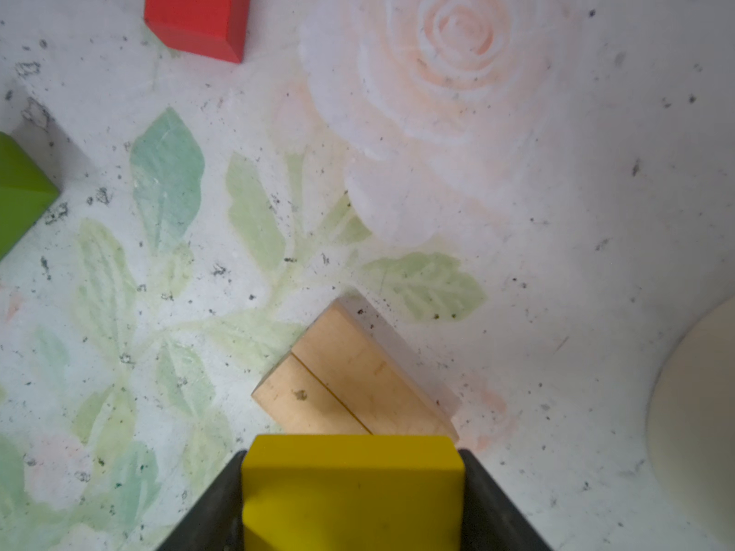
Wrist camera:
Q: Which is the more distant of the point at (188, 349) and the yellow bar at (353, 487)?
A: point at (188, 349)
Q: Which is the more distant of the point at (90, 521) and the point at (464, 469)?
A: point at (90, 521)
Q: Is the point at (617, 384) at less than 30 cm from the camera? (Y/N)
A: Y
Q: From where this photo was taken, how far away is the point at (386, 224) (centimetres)? Leave out the unit.
A: 13.2
Q: Where along the depth axis is the point at (146, 322), counting from the camera (centimetres)? Leave out the unit.
A: 13.1
